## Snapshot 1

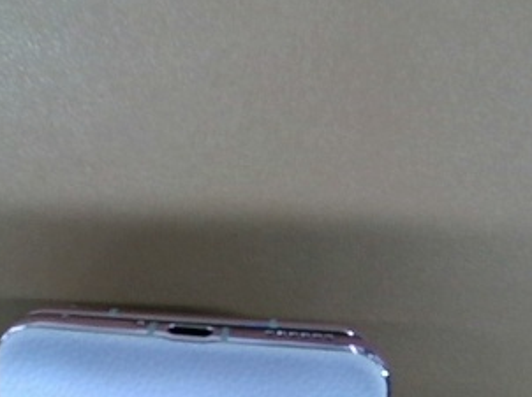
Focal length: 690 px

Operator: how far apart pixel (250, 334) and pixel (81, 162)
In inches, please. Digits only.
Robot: 2.0
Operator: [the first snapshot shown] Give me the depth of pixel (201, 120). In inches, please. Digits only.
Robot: 5.8
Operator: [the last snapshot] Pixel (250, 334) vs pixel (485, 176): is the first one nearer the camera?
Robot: yes
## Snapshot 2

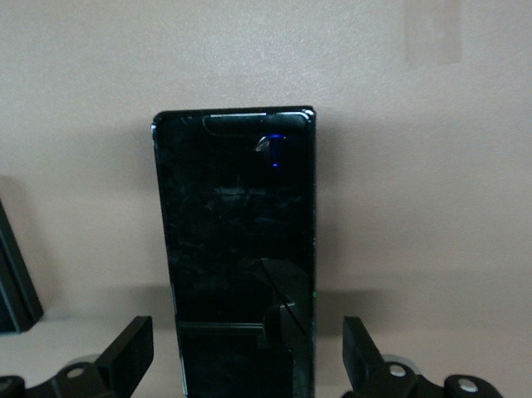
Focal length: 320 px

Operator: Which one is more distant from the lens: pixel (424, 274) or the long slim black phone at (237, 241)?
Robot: pixel (424, 274)
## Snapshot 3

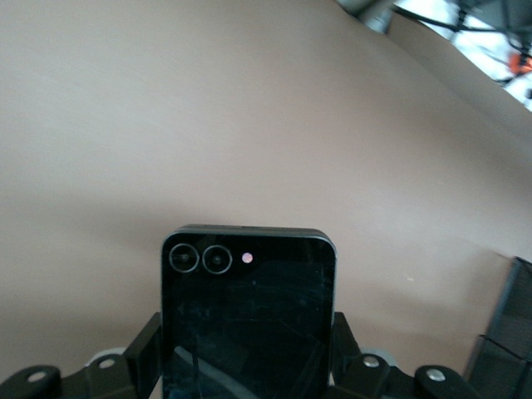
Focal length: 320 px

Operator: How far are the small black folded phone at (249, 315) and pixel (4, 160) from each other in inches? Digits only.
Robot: 10.6
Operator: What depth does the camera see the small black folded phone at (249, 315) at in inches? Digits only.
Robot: 5.4
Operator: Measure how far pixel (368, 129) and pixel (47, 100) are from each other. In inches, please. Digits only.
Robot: 12.8
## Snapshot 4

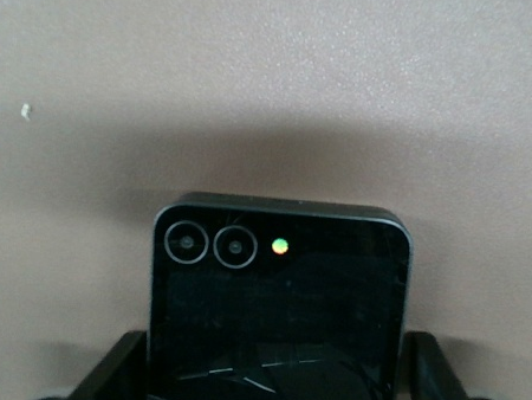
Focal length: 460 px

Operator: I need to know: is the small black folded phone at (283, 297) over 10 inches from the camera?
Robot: no
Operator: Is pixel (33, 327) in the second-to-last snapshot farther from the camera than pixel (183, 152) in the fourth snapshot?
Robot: yes
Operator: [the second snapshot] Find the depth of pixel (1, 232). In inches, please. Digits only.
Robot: 6.2
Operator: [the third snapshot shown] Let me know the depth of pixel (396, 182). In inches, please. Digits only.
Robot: 15.8
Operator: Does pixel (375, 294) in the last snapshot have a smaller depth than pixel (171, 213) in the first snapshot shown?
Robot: yes
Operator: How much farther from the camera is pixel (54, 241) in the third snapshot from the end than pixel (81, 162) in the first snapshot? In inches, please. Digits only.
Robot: 0.9
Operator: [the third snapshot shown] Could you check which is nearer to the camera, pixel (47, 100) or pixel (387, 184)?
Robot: pixel (47, 100)
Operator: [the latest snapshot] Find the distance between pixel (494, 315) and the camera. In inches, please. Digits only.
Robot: 5.4
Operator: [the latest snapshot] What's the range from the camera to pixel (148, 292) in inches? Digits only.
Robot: 5.7
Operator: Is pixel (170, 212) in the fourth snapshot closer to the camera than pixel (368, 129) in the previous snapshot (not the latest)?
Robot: yes
